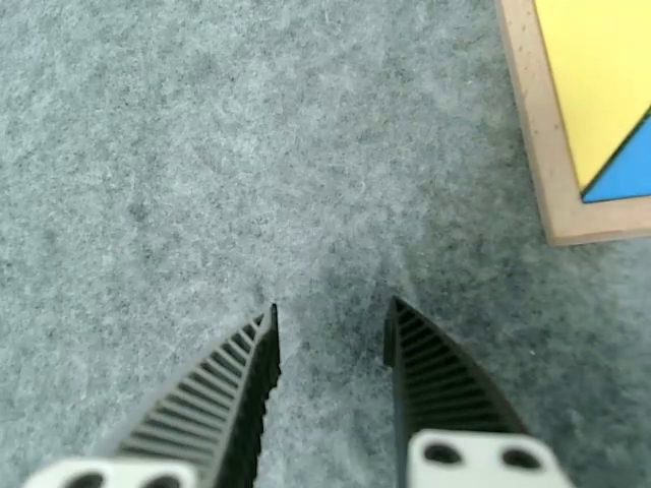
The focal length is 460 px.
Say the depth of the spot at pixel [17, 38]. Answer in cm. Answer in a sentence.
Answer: It's roughly 19.0 cm from the lens.
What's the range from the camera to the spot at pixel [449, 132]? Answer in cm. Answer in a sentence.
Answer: It's about 15.7 cm away.
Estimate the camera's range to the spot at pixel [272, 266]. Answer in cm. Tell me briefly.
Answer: Roughly 16.1 cm.
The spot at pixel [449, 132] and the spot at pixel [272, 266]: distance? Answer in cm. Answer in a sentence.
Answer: I get 7.6 cm.
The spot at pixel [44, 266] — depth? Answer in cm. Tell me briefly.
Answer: Estimated at 17.5 cm.
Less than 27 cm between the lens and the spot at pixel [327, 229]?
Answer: yes
